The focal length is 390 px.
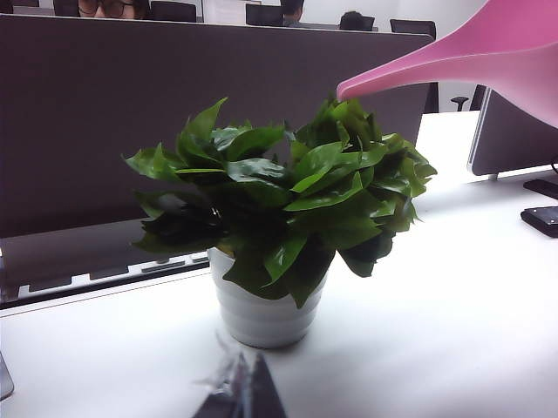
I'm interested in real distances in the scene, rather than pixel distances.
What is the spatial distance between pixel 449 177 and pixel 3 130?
97.8cm

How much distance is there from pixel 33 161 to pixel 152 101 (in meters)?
0.191

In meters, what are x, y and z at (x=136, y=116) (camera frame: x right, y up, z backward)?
(-0.231, 0.145, -0.611)

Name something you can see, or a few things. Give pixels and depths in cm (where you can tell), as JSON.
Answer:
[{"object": "pink watering can", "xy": [489, 57]}, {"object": "white table", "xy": [452, 314], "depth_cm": 54.8}, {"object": "leafy potted plant", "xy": [280, 219], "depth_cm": 32.4}]

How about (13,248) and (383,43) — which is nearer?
(13,248)

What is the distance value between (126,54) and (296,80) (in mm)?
275

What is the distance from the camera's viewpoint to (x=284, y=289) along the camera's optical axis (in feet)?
1.147

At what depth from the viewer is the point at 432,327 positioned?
52.2 cm

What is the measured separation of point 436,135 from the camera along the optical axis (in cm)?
148.2

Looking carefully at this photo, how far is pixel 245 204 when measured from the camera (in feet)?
1.067

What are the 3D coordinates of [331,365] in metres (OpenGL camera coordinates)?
(0.052, -0.179, -0.457)

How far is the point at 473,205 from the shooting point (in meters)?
0.898

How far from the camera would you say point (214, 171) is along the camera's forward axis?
1.048ft

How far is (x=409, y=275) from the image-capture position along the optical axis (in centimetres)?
63.0

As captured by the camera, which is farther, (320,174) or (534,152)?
(534,152)

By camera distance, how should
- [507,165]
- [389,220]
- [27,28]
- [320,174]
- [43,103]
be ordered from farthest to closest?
[507,165] > [43,103] > [27,28] > [389,220] > [320,174]

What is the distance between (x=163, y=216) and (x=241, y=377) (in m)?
0.208

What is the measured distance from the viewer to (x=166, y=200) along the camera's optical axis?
0.350m
